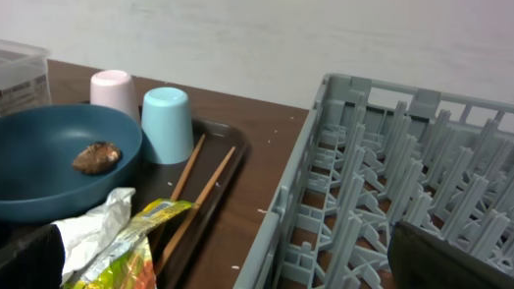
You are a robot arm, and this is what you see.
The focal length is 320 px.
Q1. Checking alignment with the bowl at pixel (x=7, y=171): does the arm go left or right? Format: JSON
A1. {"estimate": "left"}

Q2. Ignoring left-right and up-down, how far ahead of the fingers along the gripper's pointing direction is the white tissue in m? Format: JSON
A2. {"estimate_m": 0.136}

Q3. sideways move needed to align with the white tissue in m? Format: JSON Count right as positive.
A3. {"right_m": -0.117}

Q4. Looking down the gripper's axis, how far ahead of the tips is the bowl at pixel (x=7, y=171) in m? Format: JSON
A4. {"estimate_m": 0.249}

